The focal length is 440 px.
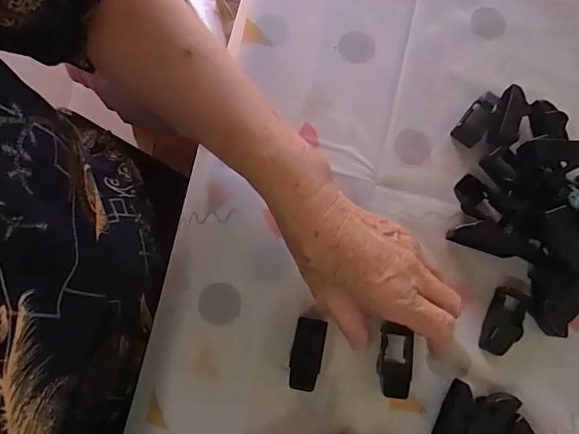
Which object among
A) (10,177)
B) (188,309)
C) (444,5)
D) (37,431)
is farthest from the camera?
(444,5)

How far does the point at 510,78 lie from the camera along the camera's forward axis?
0.375 meters

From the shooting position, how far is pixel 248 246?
36.0 centimetres

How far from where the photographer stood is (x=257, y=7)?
0.392 metres

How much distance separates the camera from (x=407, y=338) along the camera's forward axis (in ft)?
1.097

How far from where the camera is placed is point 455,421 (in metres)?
0.311

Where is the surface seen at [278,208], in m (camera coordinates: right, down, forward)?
(-0.007, -0.006, 0.286)

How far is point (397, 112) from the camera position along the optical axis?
1.231 feet

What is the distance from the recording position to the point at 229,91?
0.941ft

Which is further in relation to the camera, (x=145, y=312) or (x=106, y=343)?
(x=145, y=312)

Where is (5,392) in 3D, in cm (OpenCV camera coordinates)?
(-15.9, 9.8, 24.7)

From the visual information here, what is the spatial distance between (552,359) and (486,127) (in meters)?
0.190

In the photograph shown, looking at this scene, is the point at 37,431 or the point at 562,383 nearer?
the point at 37,431

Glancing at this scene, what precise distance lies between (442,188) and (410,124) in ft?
0.204

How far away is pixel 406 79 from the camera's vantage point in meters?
0.382

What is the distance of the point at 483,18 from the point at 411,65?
83 mm

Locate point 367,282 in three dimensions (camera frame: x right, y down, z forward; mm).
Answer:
(49, 41, 274)

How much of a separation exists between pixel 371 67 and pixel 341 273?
0.201m

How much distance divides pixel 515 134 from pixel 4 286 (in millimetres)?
369

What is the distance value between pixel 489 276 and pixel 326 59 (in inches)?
8.97

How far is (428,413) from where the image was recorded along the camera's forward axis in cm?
32.3

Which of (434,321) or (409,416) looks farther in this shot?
(409,416)

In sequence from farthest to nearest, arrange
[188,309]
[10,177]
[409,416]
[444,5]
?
[444,5] → [188,309] → [409,416] → [10,177]
